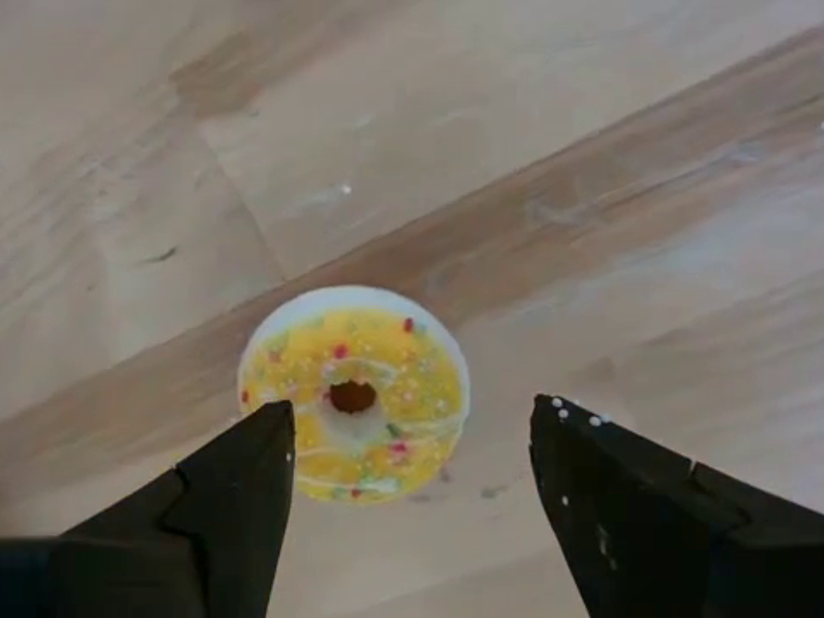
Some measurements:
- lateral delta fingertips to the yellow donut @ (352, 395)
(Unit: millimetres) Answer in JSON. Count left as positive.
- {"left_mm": 11}
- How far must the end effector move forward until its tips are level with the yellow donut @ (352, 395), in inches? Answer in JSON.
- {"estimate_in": 0.4}
